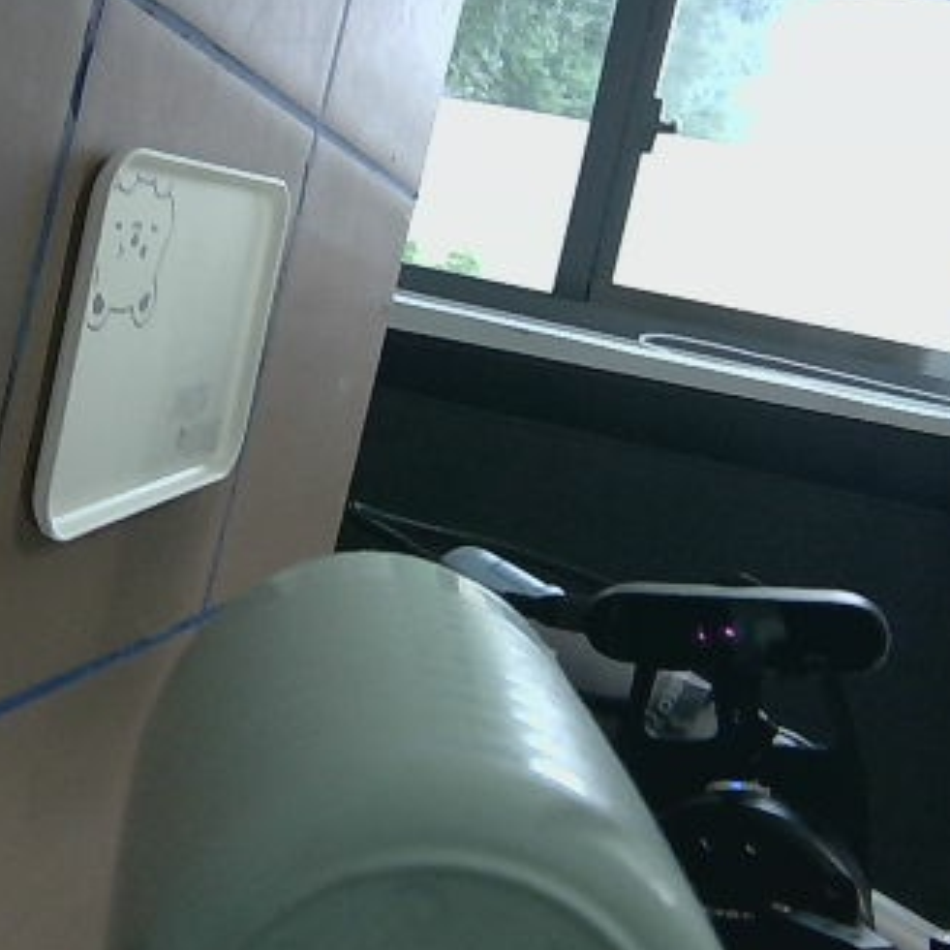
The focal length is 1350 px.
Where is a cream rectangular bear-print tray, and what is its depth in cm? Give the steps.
Position in the image: (184, 236)
Endpoints: (127, 514), (197, 164)
Span in pixels = sqrt((197 - 127)**2 + (514 - 164)**2) = 357 px
Physical span ~ 22.1 cm
Distance from the camera = focal length * physical span / span in pixels = 1350 * 22.1 / 357 = 83.6 cm
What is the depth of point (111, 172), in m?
0.719
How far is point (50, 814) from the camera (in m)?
0.839
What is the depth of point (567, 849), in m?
0.127
